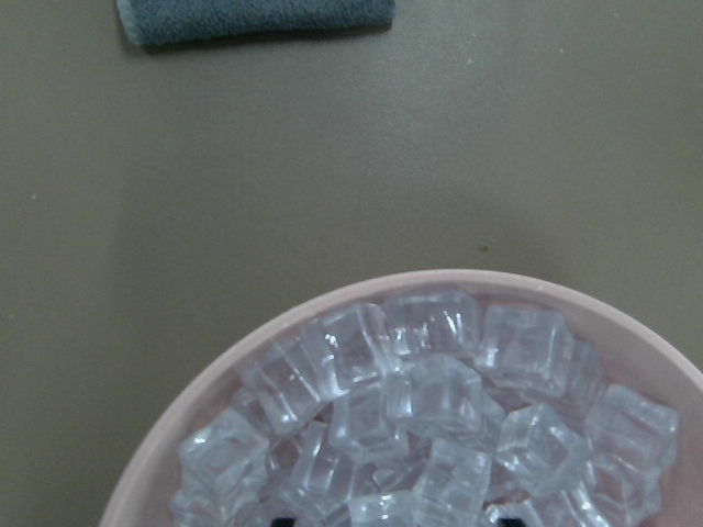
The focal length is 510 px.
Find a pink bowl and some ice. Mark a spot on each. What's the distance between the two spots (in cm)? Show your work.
Pink bowl: pixel (640, 361), depth: about 17.9 cm
Ice: pixel (545, 455), depth: about 16.7 cm
Difference across the image: about 4.8 cm
Depth difference = 17.9 - 16.7 = 1.2 cm
Total distance = sqrt(difference across the image^2 + depth difference^2) = sqrt(4.8^2 + 1.2^2) = 4.9 cm
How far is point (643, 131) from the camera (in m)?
0.25
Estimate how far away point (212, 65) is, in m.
0.23
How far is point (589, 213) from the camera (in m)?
0.25
